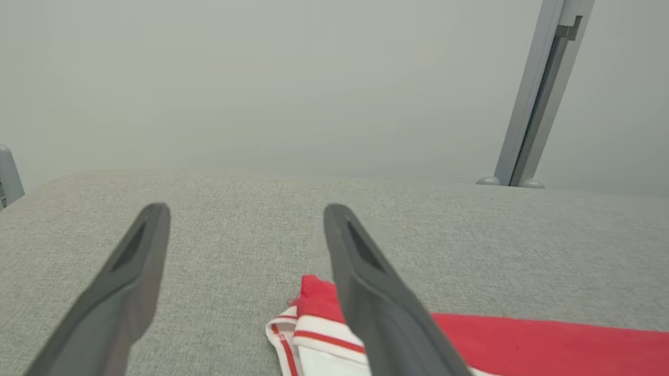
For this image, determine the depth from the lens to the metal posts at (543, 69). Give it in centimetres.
Approximately 68.4 cm
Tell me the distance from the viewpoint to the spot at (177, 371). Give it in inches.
Approximately 8.1 in
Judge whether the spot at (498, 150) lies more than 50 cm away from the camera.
Yes
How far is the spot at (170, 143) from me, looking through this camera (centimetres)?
Approximately 74.6 cm
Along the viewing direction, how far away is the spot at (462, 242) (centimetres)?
Approximately 33.6 cm
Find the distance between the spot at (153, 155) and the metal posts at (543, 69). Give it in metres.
Approximately 0.695 m
